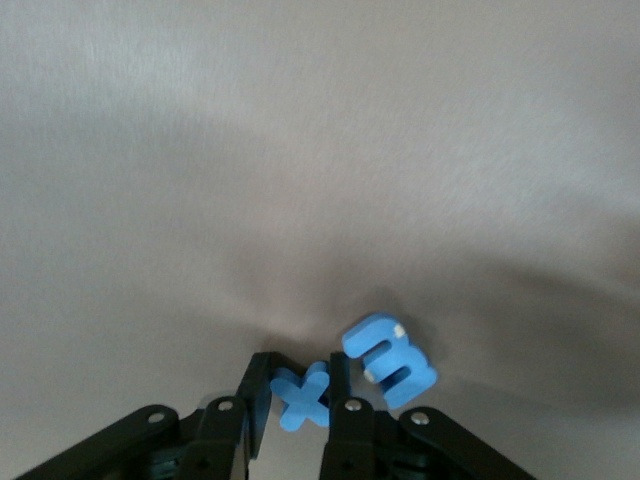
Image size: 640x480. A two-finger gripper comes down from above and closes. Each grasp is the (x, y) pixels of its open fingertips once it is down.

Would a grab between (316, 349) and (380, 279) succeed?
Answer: No

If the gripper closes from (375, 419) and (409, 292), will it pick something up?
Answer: Yes

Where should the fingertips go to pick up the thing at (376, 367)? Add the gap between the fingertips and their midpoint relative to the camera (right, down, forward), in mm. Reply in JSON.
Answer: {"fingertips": [[343, 387], [434, 322]], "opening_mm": 46, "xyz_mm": [26, 45, 158]}

